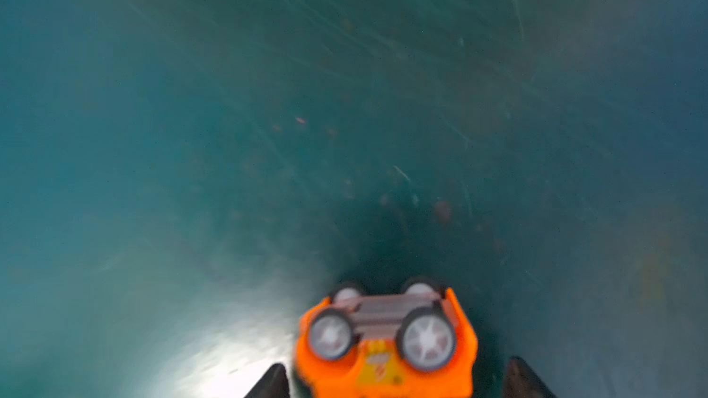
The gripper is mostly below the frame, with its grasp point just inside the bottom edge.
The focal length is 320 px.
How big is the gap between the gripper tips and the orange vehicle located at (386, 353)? ~2.3 centimeters
